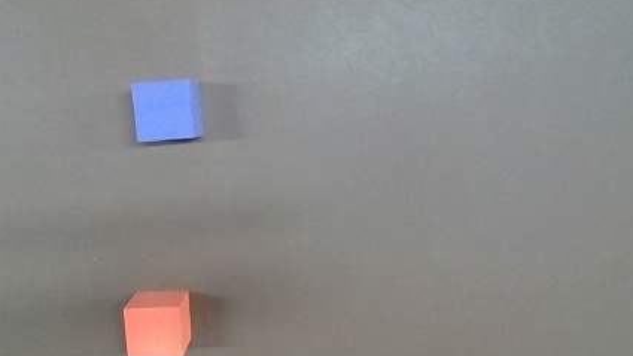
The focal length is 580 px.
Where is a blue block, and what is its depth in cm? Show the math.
Pixel: (167, 106)
Endpoints: (134, 113), (200, 108)
Apparent size = √((200 − 134)² + (113 − 108)²) = 66 px
Real size ≈ 6.8 cm
Distance = focal length × real size / apparent size = 580 × 6.8 / 66 = 59.8 cm
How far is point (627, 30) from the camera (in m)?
0.623
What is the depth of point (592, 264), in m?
0.671
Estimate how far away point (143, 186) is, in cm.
66.7
